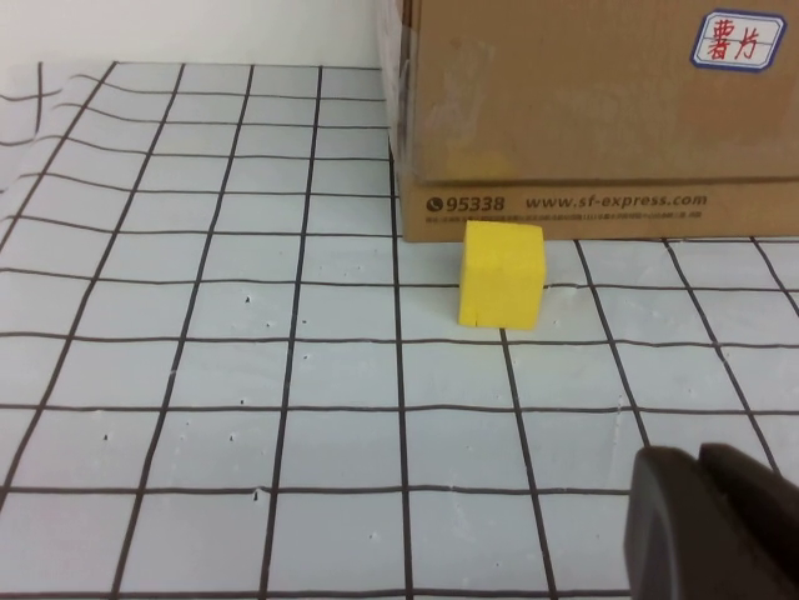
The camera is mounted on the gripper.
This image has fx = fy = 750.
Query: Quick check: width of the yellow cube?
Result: Around 3.7cm
